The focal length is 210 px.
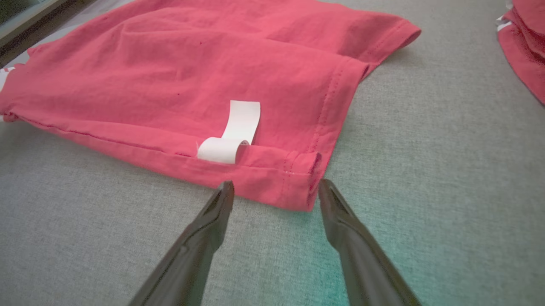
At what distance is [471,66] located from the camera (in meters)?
0.165

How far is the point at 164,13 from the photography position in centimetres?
21.0

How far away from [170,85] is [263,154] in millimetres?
109

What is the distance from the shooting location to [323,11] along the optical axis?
0.174 metres

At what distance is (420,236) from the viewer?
0.372 feet

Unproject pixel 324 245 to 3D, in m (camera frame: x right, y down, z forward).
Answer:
(0.030, 0.043, 0.119)

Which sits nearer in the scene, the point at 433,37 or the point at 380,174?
the point at 380,174

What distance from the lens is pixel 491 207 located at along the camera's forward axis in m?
0.114

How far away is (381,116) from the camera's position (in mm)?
150

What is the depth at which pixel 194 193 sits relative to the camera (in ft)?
0.477

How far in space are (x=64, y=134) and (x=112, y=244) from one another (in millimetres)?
100

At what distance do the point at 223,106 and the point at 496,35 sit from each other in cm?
26.7

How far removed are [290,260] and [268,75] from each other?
12.2 cm

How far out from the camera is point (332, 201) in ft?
0.297

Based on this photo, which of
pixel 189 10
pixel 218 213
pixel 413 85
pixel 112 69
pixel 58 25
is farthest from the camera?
pixel 58 25

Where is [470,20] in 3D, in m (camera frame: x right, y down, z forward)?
(0.206, -0.156, 0.204)

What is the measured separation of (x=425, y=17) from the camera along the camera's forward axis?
8.44 inches

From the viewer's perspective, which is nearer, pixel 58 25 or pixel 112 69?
pixel 112 69

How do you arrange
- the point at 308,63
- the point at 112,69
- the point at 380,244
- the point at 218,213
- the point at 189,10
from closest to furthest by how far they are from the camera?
the point at 218,213
the point at 380,244
the point at 308,63
the point at 112,69
the point at 189,10

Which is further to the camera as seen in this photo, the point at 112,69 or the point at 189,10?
the point at 189,10

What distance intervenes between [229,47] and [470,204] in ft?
0.630

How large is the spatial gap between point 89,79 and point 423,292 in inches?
11.46

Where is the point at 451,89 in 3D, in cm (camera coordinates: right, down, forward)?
(13.7, -6.1, 15.5)
